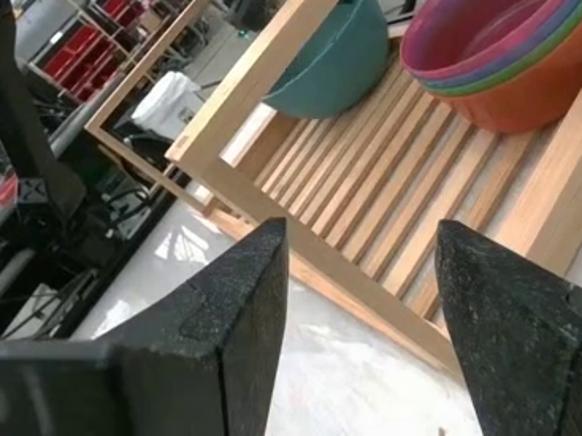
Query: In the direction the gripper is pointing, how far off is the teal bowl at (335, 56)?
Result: 347 mm
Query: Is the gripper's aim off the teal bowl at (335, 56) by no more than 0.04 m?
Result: yep
